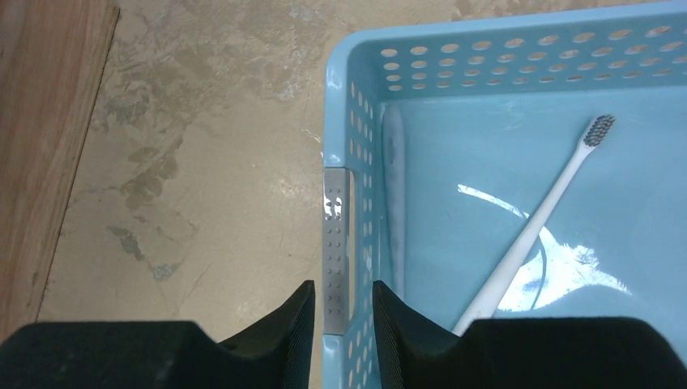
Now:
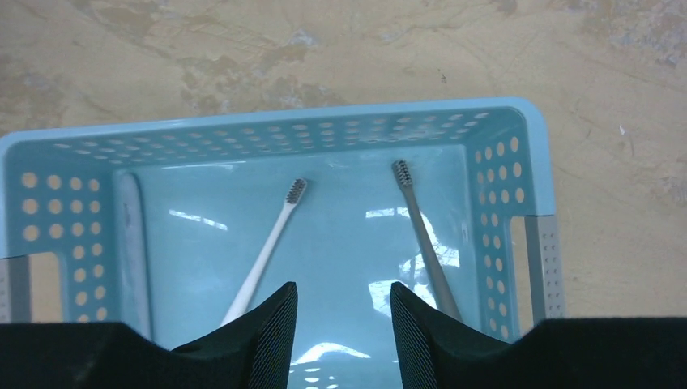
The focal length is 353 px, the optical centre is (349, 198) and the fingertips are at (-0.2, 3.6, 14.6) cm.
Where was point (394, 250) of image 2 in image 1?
out of view
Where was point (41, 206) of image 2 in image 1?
[355, 121]
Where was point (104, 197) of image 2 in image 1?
[373, 128]
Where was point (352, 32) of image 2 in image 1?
out of view
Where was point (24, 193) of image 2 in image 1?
[351, 102]
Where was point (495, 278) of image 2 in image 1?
out of view
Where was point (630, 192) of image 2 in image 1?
out of view
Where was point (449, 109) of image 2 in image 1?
out of view
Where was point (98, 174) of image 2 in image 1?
[373, 102]
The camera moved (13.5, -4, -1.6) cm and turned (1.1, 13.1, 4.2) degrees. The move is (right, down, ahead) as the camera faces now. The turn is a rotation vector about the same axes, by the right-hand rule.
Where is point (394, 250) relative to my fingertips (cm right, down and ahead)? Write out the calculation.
Match in image 1: out of view, so can't triangulate
Depth by eye ≈ 26.4 cm
Right of the camera = (x − centre x) × depth / focal length = (394 − 349) × 26.4 / 353 = 3.4 cm
Down from the camera = (y − centre y) × depth / focal length = (250 − 198) × 26.4 / 353 = 3.9 cm
Offset = (right, down, depth) − fingertips = (3.4, 3.9, 26.4) − (-0.2, 3.6, 14.6) = (3.6, 0.3, 11.8) cm
Between the fingers? no
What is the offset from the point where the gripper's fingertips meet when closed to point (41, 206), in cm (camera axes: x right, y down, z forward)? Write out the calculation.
Match in image 1: (355, 121)
Lens distortion: small
Without the rotation = (355, 121) rotated by (-1.1, -13.1, -4.2) degrees = (268, 129)
Shift in x = 268 − 41 = 227 px
Pixels from centre = 268 − 349 = -81 px
Depth = (focal length × move right − pixels from centre × move ahead) / shift = (353 × 13.5 − (-81) × (-1.6)) / 227 = (4765.5 − 129.6) / 227 = 4635.9 / 227 = 20.4 cm
Right of the camera ≈ -18.1 cm
Down from the camera ≈ 0.4 cm
Offset = (right, down, depth) − fingertips = (-18.1, 0.4, 20.4) − (-0.2, 3.6, 14.6) = (-17.9, -3.2, 5.8) cm
Between the fingers? no
